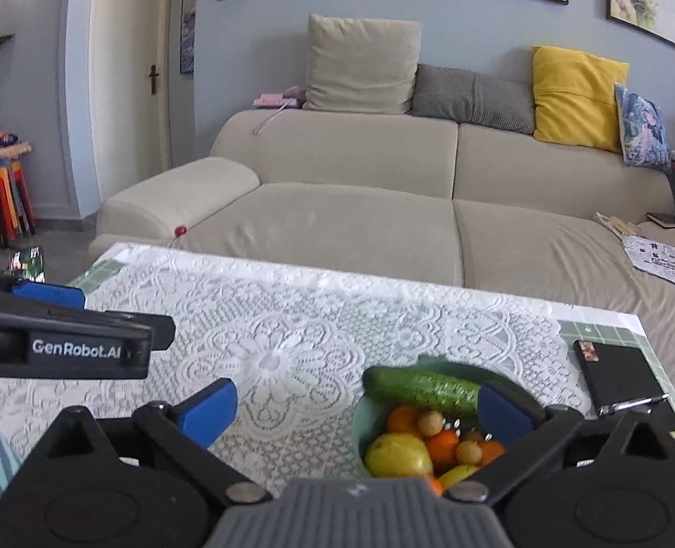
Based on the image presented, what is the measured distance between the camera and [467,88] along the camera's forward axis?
126.9 cm

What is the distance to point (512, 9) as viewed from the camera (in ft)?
3.787

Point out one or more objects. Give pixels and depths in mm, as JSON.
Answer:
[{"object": "notebook", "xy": [618, 372], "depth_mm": 450}]

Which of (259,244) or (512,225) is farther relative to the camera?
(512,225)

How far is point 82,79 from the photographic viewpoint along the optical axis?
179.6 centimetres

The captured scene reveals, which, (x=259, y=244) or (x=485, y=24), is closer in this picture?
(x=259, y=244)

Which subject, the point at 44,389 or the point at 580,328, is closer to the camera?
the point at 44,389

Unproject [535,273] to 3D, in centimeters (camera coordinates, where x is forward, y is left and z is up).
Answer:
(77.5, -44.5, 0.5)

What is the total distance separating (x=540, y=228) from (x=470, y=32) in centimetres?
90.1

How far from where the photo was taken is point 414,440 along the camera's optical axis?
32.4 centimetres

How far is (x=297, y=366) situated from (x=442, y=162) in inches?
41.65

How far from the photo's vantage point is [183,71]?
253.2cm

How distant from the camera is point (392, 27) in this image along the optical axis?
4.090ft

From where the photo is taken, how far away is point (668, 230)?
0.984 m

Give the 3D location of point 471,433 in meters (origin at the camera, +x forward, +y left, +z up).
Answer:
(0.364, -0.143, -0.171)

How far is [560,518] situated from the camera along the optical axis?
0.138ft

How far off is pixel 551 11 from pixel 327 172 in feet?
3.907

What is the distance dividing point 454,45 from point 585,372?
4.487 ft
